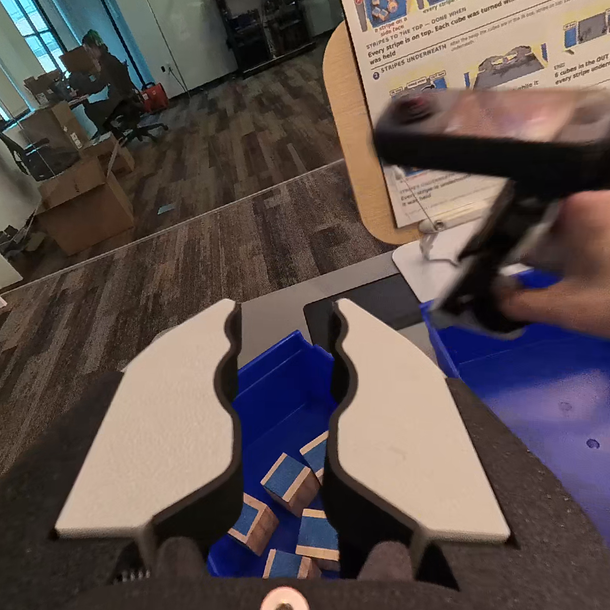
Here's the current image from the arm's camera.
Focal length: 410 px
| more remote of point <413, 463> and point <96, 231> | Point <96, 231>. |
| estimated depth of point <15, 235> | 346.0cm. |
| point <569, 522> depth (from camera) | 6.4cm. |
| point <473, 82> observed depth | 44.2cm. |
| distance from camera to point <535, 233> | 21.5cm. |
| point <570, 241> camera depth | 21.8cm. |
